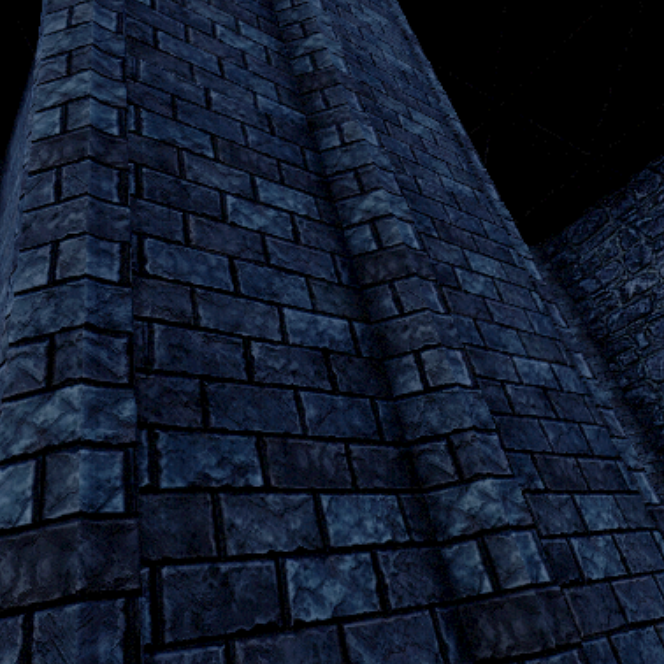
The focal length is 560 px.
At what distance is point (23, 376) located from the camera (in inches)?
62.6

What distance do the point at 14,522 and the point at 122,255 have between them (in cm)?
90

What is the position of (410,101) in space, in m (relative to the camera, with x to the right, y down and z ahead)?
(0.60, -1.84, 4.42)

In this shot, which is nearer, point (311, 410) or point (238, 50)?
point (311, 410)

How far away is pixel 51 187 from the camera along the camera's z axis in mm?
1961

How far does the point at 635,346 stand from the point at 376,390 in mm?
11138

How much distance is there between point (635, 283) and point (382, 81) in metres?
9.65

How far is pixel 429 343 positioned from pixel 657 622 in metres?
1.59

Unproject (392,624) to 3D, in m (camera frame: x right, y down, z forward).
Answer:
(0.18, 0.90, 1.81)

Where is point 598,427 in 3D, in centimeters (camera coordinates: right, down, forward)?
(147, 52, 332)

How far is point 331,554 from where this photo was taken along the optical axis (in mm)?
1797

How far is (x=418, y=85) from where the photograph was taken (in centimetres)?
476

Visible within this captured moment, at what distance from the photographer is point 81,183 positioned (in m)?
1.95

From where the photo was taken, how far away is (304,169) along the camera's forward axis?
2.91 meters

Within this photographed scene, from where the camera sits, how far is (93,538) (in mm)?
1384

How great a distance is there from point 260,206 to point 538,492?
1.79 m

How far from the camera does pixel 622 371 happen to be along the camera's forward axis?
11957 millimetres

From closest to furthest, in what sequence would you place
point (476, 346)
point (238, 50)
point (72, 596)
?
point (72, 596), point (476, 346), point (238, 50)

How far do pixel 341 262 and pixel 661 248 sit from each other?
11.2m

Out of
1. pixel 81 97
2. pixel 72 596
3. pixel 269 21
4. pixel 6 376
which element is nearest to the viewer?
pixel 72 596

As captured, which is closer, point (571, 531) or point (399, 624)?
point (399, 624)

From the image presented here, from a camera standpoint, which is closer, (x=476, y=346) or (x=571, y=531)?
(x=571, y=531)

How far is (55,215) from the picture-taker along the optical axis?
1891 millimetres
